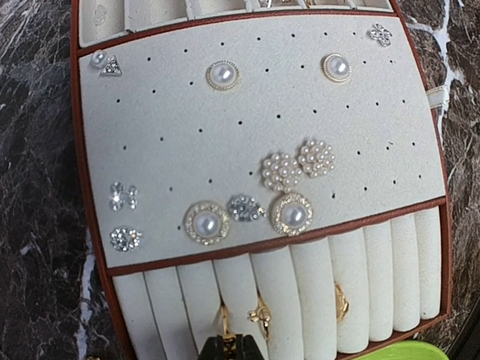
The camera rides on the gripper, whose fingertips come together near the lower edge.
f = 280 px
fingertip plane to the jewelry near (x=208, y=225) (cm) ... 2
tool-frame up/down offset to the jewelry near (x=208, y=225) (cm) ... up by 4
